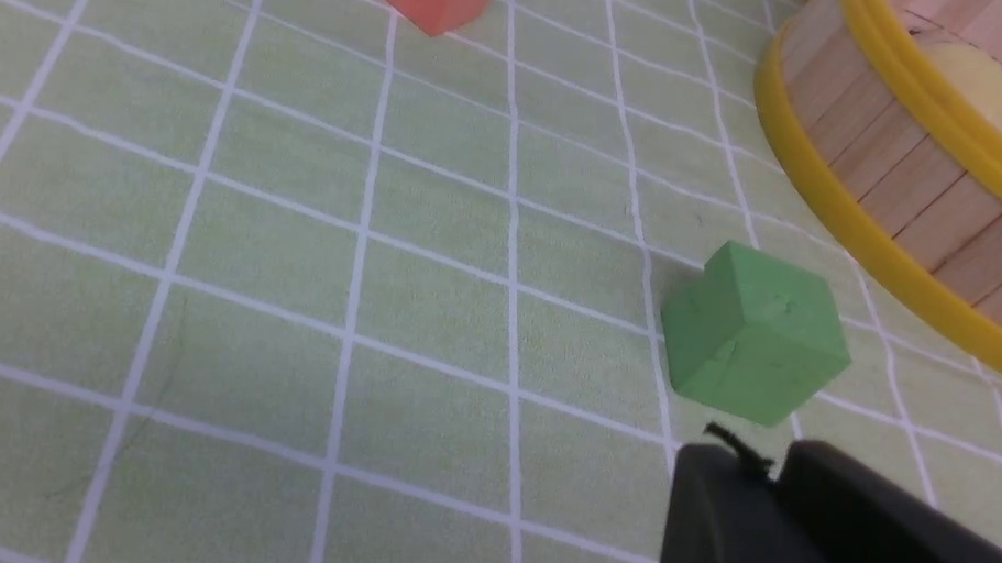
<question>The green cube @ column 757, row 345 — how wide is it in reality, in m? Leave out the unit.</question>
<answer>0.054</answer>
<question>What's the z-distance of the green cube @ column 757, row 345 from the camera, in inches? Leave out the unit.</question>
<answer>10.9</answer>
